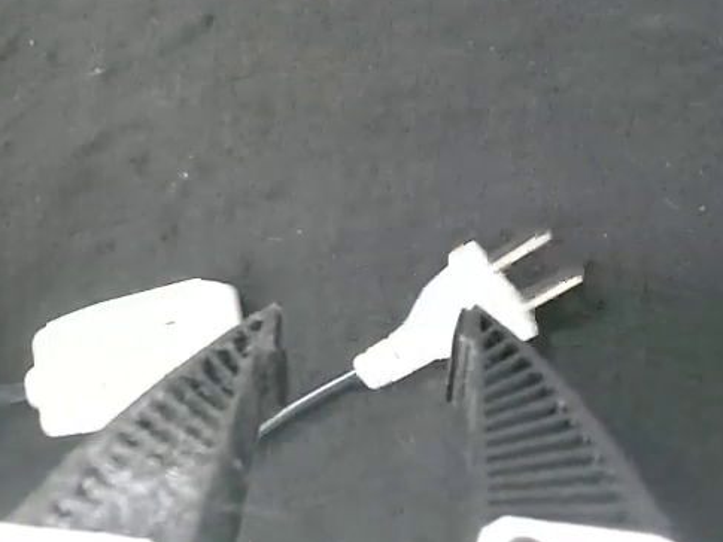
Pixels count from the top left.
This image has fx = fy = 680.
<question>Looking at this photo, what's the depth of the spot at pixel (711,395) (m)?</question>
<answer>0.149</answer>
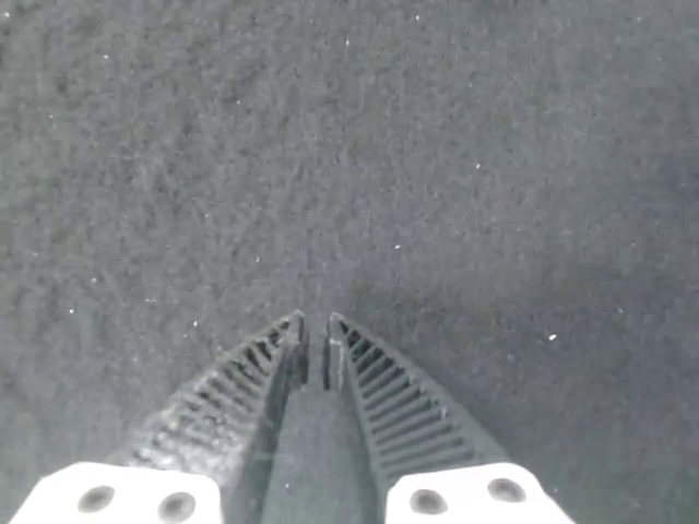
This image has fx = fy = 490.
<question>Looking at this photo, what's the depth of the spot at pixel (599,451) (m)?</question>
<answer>0.125</answer>
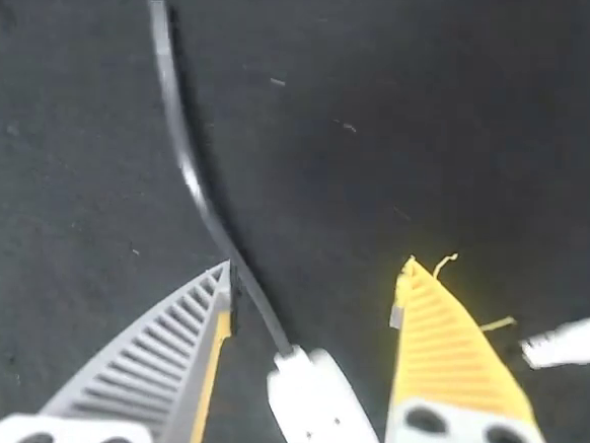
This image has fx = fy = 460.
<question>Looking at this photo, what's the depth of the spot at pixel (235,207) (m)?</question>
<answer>0.164</answer>
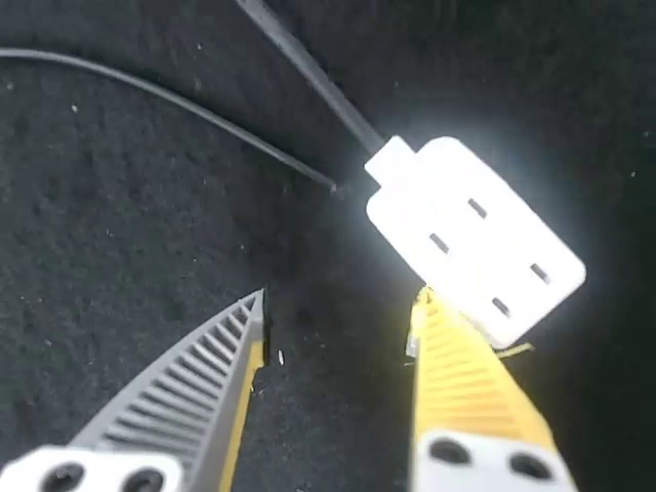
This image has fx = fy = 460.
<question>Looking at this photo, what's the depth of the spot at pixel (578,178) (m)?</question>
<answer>0.131</answer>
